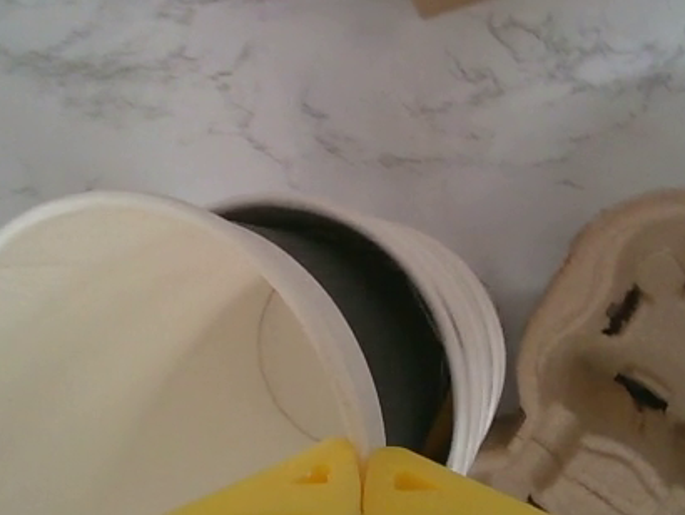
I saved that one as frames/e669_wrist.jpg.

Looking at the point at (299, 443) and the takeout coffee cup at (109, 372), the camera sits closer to the takeout coffee cup at (109, 372).
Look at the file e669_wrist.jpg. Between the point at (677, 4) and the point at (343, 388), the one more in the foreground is the point at (343, 388).
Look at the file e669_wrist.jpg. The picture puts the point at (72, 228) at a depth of 116 mm.
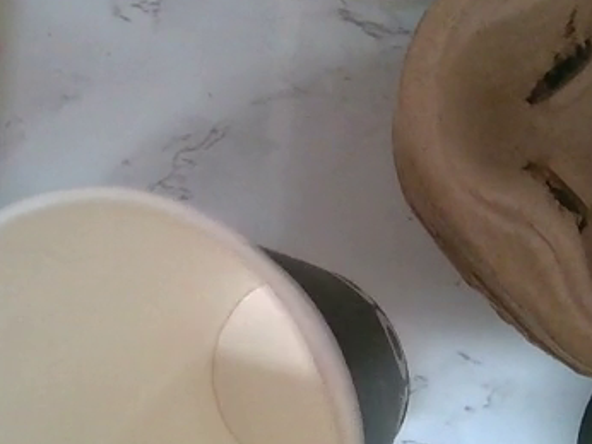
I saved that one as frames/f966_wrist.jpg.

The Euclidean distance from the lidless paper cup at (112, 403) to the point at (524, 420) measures 126 mm.
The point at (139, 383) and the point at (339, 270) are 79 mm apart.
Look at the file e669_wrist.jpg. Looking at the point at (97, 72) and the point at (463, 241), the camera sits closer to the point at (463, 241).
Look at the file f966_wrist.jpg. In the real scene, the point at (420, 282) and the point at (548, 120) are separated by 66 mm, point to point.
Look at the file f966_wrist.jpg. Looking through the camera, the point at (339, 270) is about 216 mm away.
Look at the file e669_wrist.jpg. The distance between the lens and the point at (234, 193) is 356 mm.
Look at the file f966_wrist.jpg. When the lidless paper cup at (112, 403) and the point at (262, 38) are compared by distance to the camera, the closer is the lidless paper cup at (112, 403).
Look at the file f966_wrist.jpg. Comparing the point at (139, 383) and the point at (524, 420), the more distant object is the point at (524, 420).
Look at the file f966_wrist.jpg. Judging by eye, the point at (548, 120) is 173 mm from the camera.
